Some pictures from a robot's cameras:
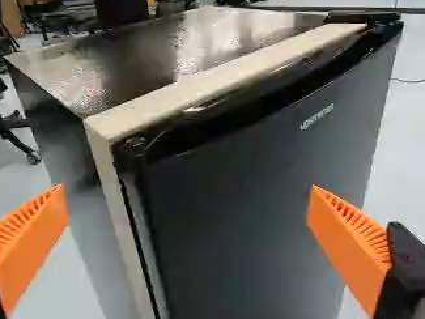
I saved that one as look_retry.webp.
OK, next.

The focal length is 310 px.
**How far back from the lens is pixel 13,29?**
4086 millimetres

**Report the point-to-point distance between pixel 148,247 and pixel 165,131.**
107 millimetres

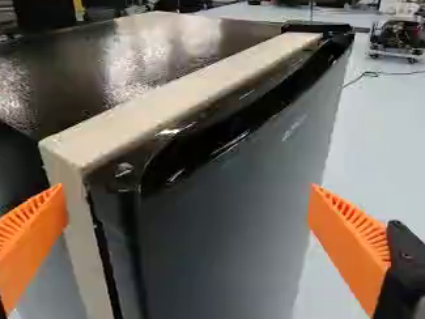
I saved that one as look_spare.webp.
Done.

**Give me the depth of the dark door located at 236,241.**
319 millimetres

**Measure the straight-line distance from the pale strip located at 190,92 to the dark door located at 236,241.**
153 millimetres

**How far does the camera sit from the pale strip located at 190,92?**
271 millimetres

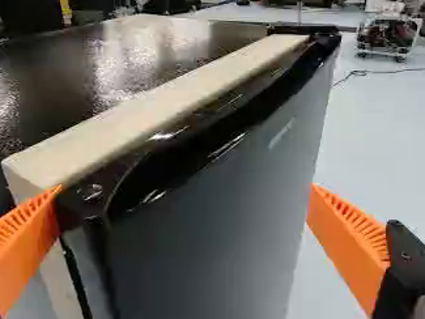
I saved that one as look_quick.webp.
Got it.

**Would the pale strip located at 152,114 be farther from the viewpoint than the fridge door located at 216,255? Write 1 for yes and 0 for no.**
0

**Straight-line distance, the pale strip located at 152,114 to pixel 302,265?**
984 millimetres

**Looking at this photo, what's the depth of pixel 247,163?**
282 millimetres

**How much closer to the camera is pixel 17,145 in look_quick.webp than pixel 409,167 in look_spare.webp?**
1407 millimetres

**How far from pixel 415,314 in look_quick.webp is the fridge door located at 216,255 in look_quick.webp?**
193 millimetres

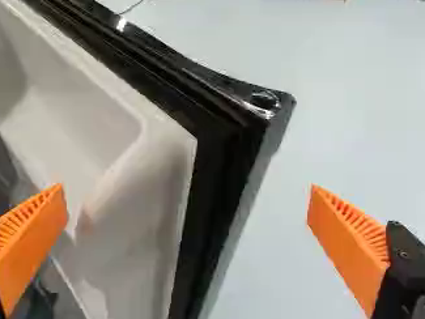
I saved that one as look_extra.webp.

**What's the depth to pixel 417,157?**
1561 millimetres

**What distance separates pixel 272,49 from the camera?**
2191 millimetres

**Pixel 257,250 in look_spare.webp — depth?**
390 millimetres

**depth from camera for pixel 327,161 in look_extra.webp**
1424 millimetres

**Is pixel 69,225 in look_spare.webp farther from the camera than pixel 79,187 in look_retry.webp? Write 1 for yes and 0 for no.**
0

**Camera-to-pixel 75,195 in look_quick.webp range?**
163 millimetres

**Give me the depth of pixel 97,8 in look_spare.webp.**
3976 millimetres

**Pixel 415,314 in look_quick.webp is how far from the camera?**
112 millimetres

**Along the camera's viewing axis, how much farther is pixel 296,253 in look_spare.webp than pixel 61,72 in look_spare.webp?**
309 millimetres

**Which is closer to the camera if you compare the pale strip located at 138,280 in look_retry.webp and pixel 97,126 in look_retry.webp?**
pixel 97,126 in look_retry.webp

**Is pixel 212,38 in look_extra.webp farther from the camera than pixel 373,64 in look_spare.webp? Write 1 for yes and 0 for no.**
0

